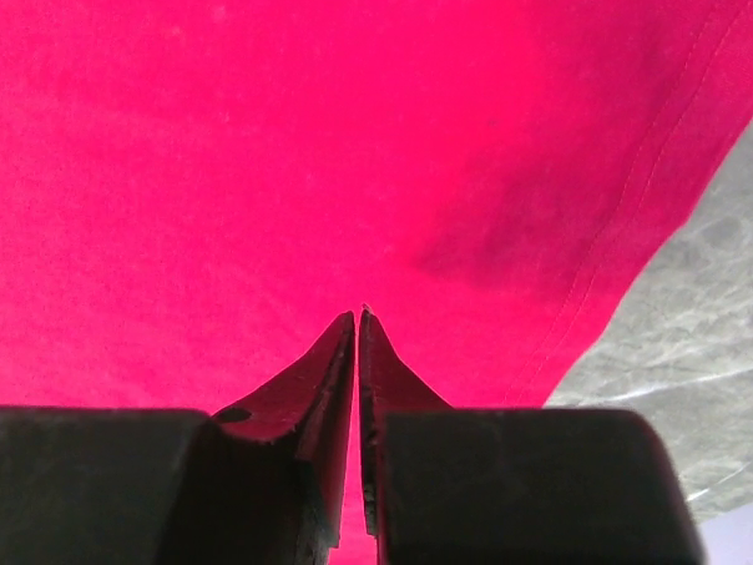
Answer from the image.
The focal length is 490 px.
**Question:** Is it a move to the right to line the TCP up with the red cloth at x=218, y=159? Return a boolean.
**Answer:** False

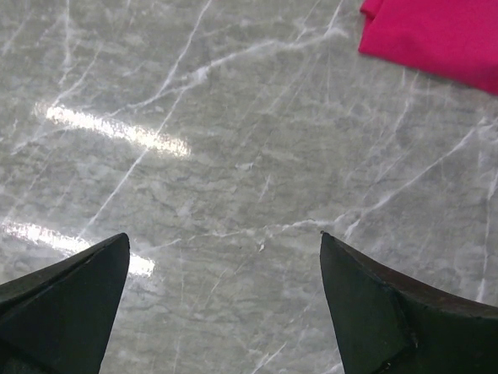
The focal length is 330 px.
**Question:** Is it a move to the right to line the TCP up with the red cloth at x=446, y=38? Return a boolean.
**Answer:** True

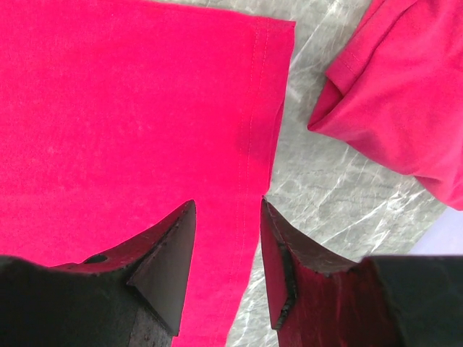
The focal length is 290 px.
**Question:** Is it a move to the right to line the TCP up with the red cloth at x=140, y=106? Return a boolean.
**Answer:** False

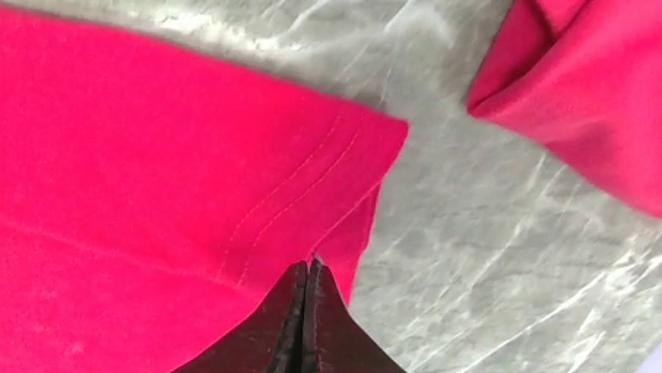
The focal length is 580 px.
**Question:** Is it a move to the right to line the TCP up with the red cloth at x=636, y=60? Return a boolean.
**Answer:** True

